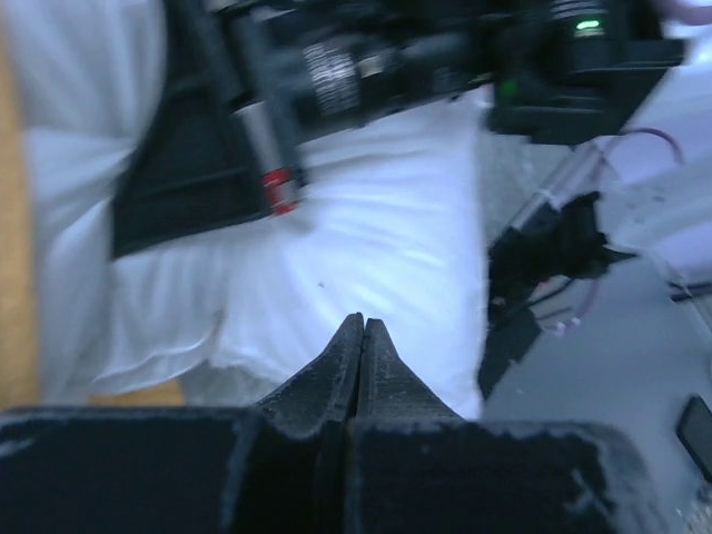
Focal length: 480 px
**Work out how far the pillow seen at column 384, row 245 is from the camera's viewpoint.
A. 27 centimetres
B. 17 centimetres
C. 10 centimetres
D. 6 centimetres**
A.

**Please tell me the depth of the surface at column 142, row 150 as seen from the camera.
A. 12 centimetres
B. 4 centimetres
C. 7 centimetres
D. 21 centimetres**
D.

**I'm checking: the surface at column 28, row 294 further than 50 centimetres from the camera?
A. Yes
B. No**
B.

**Need depth of the surface at column 346, row 326 from the camera.
A. 13 centimetres
B. 7 centimetres**
A.

**Range to the surface at column 482, row 43?
A. 40 centimetres
B. 76 centimetres
C. 21 centimetres
D. 145 centimetres**
C.

**From where the camera sits, does the surface at column 445, row 92 lie nearer than the surface at column 454, row 444?
A. Yes
B. No**
B.

**For the log: distance between the pillow seen at column 384, row 245 and the surface at column 445, row 92?
A. 12 centimetres
B. 17 centimetres
C. 24 centimetres
D. 9 centimetres**
D.

**What distance separates the surface at column 336, row 83 from the camera?
A. 3 centimetres
B. 11 centimetres
C. 21 centimetres
D. 6 centimetres**
C.

